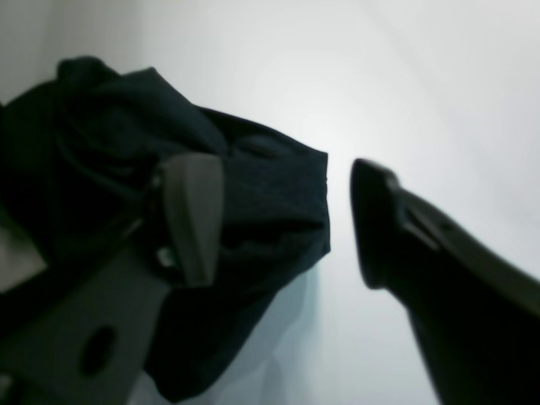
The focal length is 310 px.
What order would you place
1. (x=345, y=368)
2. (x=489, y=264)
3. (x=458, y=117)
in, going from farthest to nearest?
1. (x=458, y=117)
2. (x=345, y=368)
3. (x=489, y=264)

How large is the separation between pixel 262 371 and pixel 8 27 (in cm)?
42.8

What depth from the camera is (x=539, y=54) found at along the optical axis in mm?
287

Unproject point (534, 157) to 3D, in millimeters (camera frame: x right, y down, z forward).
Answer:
(211, -36, 235)

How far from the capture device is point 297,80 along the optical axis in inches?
11.14

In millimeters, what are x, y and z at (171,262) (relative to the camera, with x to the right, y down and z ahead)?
(-27, 17, 87)

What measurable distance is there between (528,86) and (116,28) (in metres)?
0.408

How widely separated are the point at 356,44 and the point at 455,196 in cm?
18.0

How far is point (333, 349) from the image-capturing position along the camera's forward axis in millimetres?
183

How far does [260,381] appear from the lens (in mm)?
177

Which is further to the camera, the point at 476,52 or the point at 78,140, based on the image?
the point at 476,52

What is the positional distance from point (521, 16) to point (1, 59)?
0.538 metres

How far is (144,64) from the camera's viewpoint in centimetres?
30.1

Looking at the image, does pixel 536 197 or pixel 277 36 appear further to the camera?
pixel 277 36

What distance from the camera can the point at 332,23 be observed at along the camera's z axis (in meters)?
0.317

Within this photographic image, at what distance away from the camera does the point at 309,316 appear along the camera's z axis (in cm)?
19.2

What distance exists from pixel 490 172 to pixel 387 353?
0.525 ft

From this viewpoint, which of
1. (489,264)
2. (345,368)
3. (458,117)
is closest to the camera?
(489,264)

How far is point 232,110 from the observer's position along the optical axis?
0.269m

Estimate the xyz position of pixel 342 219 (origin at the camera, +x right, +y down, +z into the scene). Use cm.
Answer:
(5.2, 1.2, 21.9)

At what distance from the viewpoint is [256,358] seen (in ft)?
0.600

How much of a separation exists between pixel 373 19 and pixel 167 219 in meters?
0.337

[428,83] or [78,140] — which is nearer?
[78,140]
